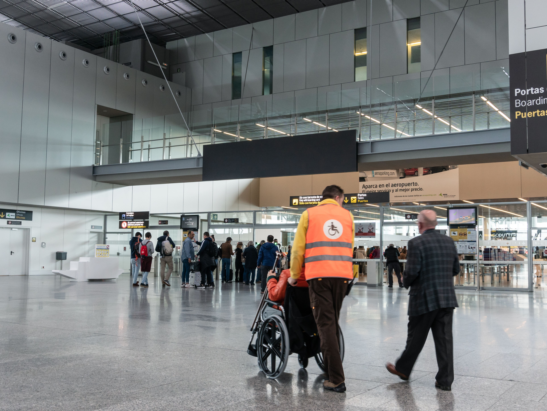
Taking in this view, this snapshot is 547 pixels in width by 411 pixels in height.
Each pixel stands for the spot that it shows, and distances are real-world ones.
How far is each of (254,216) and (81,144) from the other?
8453 mm

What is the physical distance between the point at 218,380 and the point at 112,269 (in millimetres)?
16258

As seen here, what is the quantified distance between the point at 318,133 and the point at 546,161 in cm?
1016

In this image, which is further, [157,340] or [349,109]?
[349,109]

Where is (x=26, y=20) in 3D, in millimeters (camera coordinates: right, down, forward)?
(-12000, -8940, 25449)

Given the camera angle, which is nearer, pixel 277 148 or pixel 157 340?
pixel 157 340

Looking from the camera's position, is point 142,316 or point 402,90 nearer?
point 142,316

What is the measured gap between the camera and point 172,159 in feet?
67.2

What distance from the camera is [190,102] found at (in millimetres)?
28127

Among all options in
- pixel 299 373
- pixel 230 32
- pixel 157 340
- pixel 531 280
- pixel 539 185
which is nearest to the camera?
pixel 299 373

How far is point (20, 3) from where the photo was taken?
23644 mm

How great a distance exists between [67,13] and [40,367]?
23.8 m

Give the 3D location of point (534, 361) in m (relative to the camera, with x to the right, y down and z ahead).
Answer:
(2.59, 1.55, 5.12)

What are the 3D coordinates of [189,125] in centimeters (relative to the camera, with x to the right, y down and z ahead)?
(-331, -312, 2050)

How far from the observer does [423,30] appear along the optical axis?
74.0 feet

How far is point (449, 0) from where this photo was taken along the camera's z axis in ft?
72.6

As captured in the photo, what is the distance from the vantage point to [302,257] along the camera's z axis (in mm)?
4317

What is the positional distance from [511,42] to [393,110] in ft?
28.6

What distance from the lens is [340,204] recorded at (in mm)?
4570

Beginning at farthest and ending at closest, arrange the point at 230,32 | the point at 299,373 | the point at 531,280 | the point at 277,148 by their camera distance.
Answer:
the point at 230,32 → the point at 277,148 → the point at 531,280 → the point at 299,373

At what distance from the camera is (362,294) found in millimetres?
13516

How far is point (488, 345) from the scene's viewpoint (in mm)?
6036

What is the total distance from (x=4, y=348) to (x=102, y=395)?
2.28 metres
